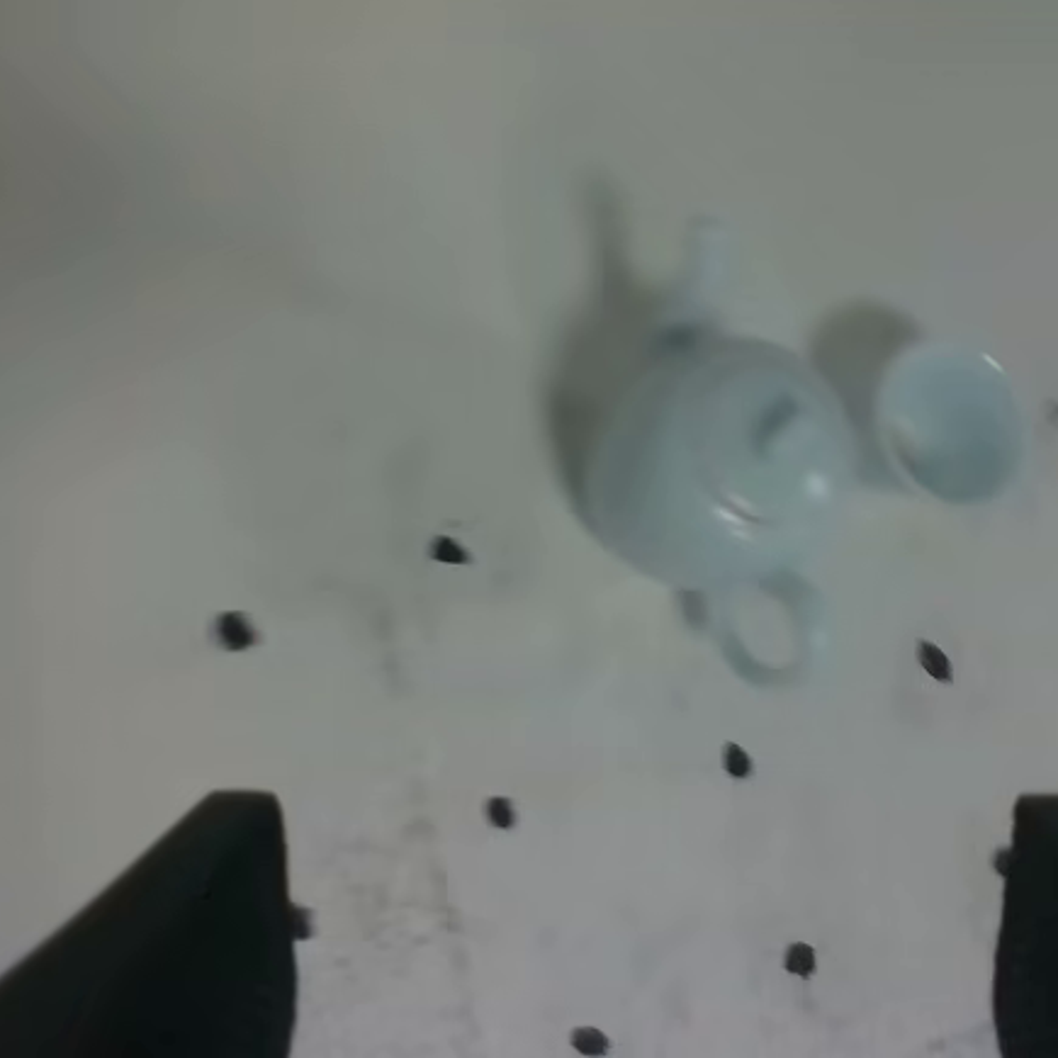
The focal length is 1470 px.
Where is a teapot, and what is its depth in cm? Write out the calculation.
Position in the image: (726, 460)
Opposite edges: (621, 401), (838, 498)
Span in the image = √((838 − 621)² + (498 − 401)²) = 238 px
Real span ≈ 6.6 cm
Distance from the camera = focal length × real span ÷ span in the image = 1470 × 6.6 ÷ 238 = 40.8 cm
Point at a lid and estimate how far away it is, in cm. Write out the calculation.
Position in the image: (774, 431)
Opposite edges: (768, 345), (777, 525)
Span in the image = √((777 − 768)² + (525 − 345)²) = 180 px
Real span ≈ 5.0 cm
Distance from the camera = focal length × real span ÷ span in the image = 1470 × 5.0 ÷ 180 = 40.8 cm
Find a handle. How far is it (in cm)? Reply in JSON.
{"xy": [811, 645], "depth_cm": 46.9}
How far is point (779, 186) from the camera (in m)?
0.511
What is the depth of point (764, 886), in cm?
44.4
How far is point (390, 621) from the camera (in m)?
0.416
